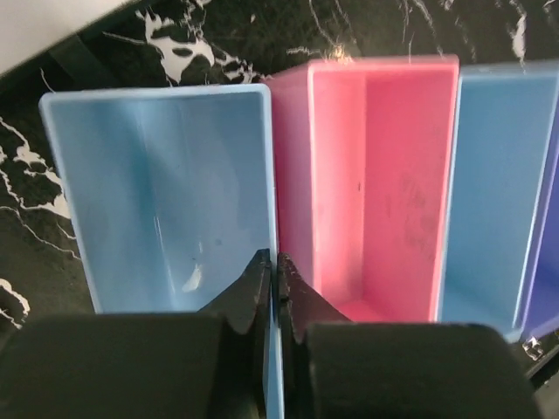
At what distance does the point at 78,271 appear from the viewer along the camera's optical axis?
192mm

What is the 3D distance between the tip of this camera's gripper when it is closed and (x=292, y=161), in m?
0.044

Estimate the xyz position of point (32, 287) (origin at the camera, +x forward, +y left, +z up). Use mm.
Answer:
(186, 137, -41)

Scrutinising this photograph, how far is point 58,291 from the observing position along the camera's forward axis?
0.191 meters

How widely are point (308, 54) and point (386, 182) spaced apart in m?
0.089

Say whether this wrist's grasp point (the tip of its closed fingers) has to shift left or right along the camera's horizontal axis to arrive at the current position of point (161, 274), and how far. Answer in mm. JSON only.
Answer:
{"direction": "left", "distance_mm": 67}

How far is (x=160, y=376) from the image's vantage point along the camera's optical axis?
0.036 metres

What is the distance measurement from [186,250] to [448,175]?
0.147 metres

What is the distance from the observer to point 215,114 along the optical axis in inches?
7.00

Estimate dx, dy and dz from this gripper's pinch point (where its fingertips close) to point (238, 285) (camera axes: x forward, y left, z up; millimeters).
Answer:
(-49, 10, -2)

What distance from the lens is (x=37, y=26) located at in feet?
0.436

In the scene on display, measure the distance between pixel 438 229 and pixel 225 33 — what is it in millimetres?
154

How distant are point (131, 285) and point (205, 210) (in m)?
0.055

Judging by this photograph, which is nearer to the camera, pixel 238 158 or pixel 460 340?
pixel 460 340

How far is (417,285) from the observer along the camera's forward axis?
196 millimetres

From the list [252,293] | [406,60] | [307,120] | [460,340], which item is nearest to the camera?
[460,340]

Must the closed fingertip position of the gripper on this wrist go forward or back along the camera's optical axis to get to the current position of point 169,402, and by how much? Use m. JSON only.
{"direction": "back", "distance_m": 0.113}

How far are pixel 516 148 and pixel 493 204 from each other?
0.040 meters

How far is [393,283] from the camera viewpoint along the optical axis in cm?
21.6

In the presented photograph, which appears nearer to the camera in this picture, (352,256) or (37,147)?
(37,147)

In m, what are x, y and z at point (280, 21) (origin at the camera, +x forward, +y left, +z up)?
(0.191, 0.000, 0.108)

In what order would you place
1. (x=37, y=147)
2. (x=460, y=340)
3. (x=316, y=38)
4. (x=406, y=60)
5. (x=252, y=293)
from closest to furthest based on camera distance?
(x=460, y=340) < (x=252, y=293) < (x=37, y=147) < (x=316, y=38) < (x=406, y=60)

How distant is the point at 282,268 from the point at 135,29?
142 mm

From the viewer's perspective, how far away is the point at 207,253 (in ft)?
0.659

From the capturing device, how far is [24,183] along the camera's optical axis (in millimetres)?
171

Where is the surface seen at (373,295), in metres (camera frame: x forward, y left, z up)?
(0.238, -0.065, -0.058)

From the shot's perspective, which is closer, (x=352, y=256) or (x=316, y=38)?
(x=316, y=38)
